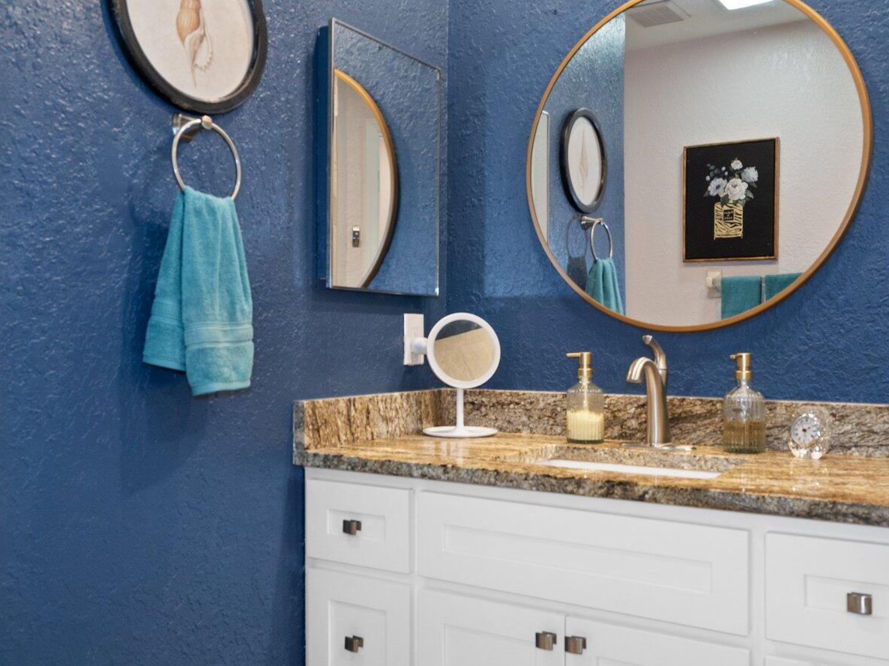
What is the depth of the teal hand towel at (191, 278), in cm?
147.9
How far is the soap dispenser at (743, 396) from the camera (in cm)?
173.4
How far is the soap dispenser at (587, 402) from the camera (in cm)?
193.2
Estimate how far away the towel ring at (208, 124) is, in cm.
149.3
